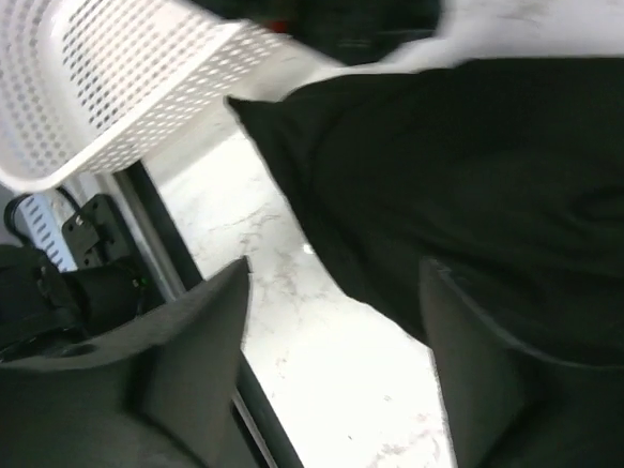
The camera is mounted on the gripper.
Operator: After a quarter turn to the right, which edge would the white perforated basket located at (112, 63) be closer to, the top or bottom?
Robot: Top
Operator: Were the white perforated basket located at (112, 63) exchanged with an item placed at the very middle of the picture, in which direction, left or right, would the white perforated basket located at (112, 63) be carried?
Robot: Right
